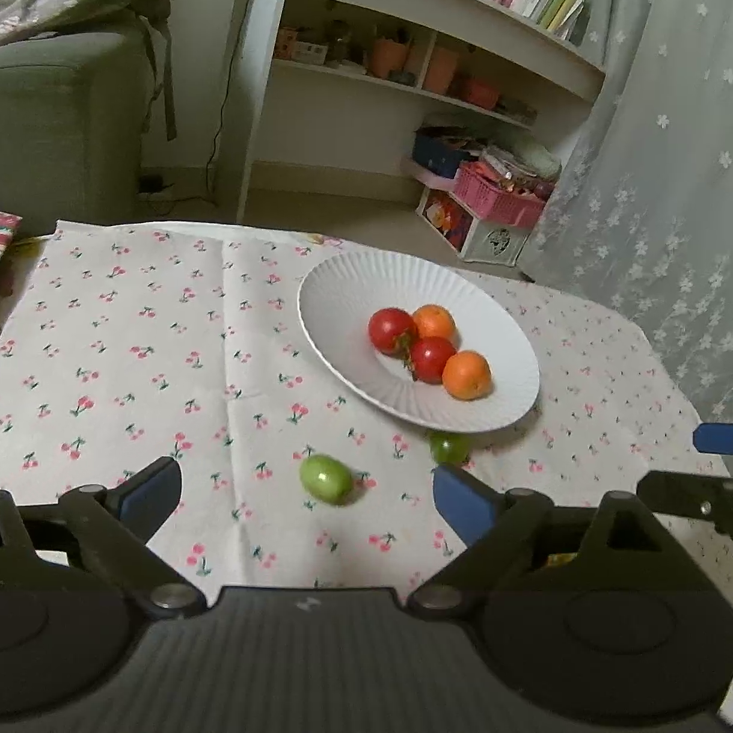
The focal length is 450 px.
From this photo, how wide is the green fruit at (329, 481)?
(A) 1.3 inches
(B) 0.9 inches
(A) 1.3 inches
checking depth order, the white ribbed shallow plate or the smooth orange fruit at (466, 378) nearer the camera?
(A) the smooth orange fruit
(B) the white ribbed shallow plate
(A) the smooth orange fruit
